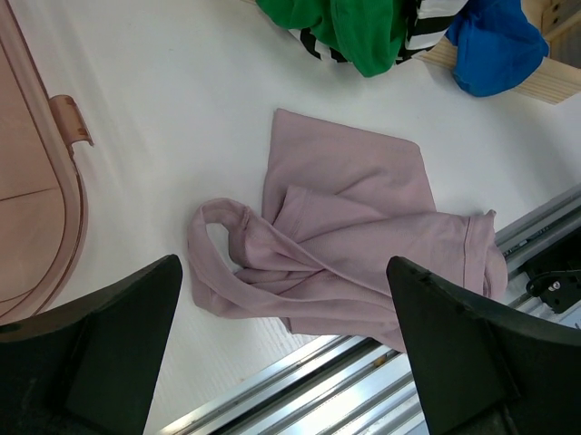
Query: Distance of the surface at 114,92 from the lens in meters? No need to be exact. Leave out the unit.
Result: 0.37
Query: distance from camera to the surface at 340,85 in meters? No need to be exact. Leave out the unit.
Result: 0.43
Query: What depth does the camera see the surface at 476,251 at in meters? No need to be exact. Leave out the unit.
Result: 0.38
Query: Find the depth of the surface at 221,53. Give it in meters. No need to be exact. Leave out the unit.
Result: 0.40
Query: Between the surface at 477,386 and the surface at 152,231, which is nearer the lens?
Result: surface at 477,386
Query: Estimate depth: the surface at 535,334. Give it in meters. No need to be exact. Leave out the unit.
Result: 0.07
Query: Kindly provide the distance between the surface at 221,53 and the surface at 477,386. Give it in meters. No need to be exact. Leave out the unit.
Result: 0.41
